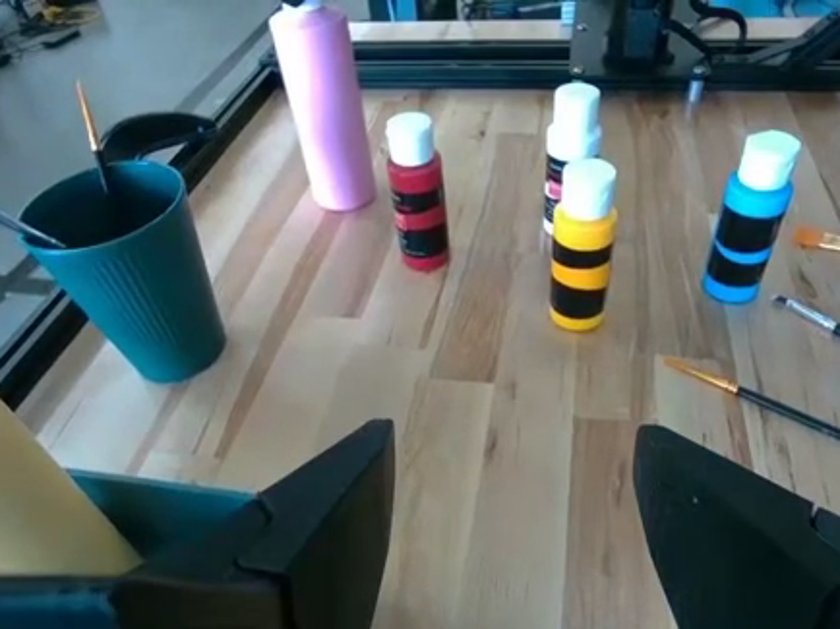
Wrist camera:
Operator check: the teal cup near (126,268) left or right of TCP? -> left
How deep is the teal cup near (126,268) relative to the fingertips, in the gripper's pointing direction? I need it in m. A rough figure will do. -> 0.20
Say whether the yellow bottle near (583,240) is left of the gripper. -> no
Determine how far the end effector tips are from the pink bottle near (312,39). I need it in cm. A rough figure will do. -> 37
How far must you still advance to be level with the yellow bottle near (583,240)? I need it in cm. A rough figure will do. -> 23
